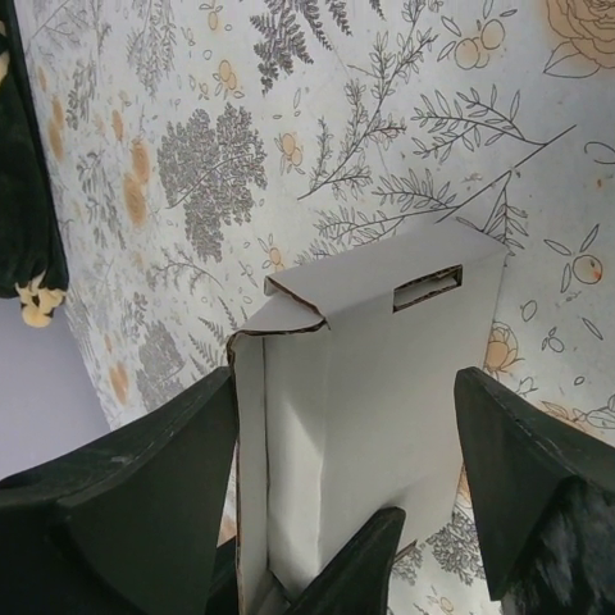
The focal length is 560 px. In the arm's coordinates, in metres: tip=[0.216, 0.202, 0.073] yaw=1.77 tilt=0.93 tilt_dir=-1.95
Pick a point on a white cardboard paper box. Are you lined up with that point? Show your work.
White cardboard paper box: at (349, 352)
Spot straight below the gripper: (372, 371)
Error right in the image ≈ -0.002 m
Error up in the image ≈ 0.007 m
Image right, in the arm's axes = (cos(yaw), sin(yaw)) = (cos(1.77), sin(1.77)) = (-0.198, 0.980)
Image up, in the arm's axes = (-sin(yaw), cos(yaw)) = (-0.980, -0.198)
Move = error right · image right + error up · image up = -0.002 · (-0.198, 0.980) + 0.007 · (-0.980, -0.198) = (-0.006, -0.003) m
Goal = tip + move = (0.216, 0.202) + (-0.006, -0.003) = (0.210, 0.199) m
Distance to move = √((-0.006)² + (-0.003)²) = 0.007 m
Lined up (within 0.02 m)? 0.007 < 0.02, so yes
